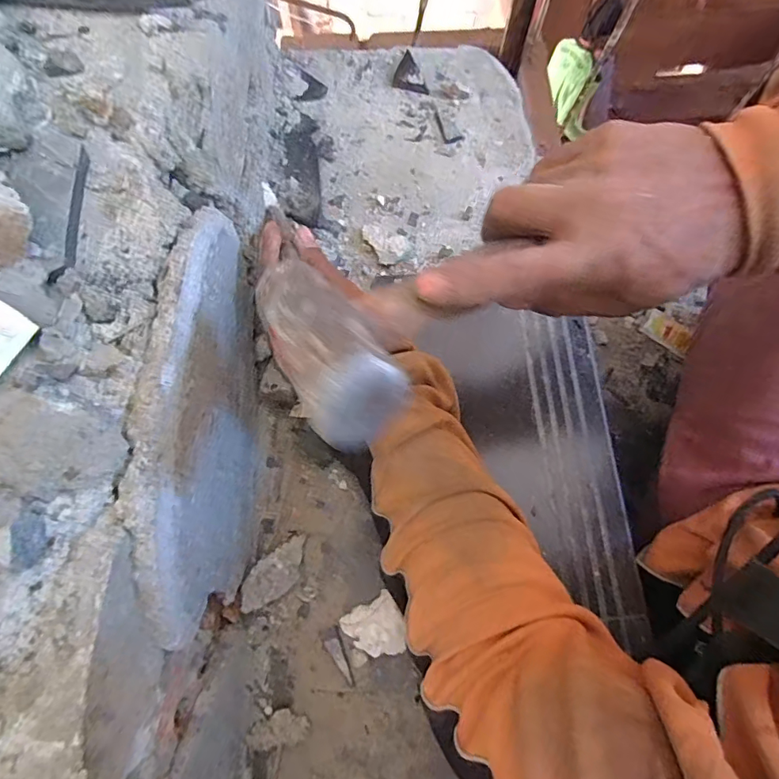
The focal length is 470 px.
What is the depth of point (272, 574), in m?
0.335
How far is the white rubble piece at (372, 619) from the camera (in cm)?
33.9
